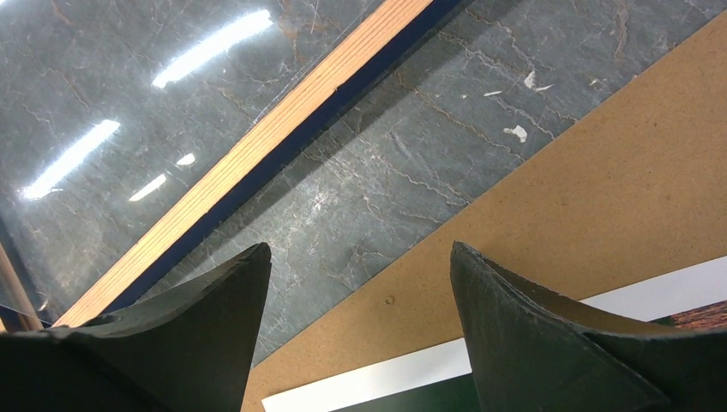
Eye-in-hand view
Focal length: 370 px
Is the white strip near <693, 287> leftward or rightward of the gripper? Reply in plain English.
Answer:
That's right.
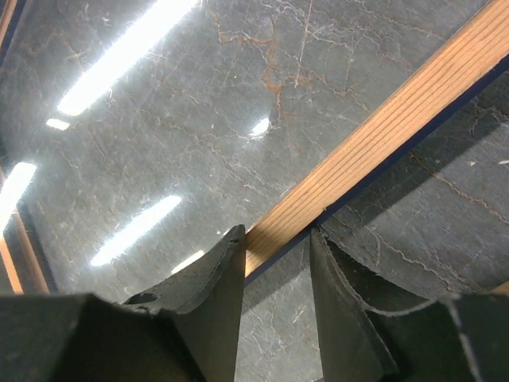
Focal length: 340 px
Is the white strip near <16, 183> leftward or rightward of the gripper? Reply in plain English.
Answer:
That's left.
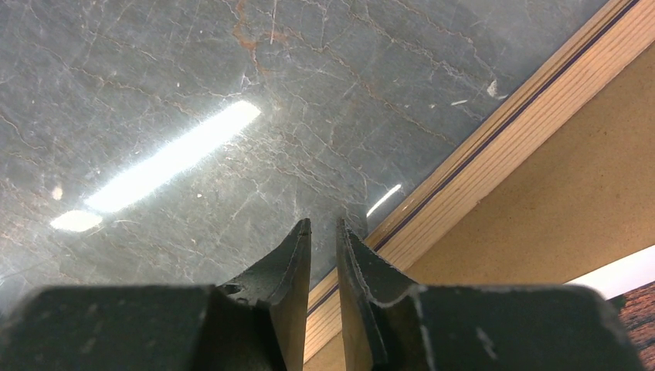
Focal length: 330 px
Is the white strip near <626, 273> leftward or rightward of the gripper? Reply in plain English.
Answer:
That's right.
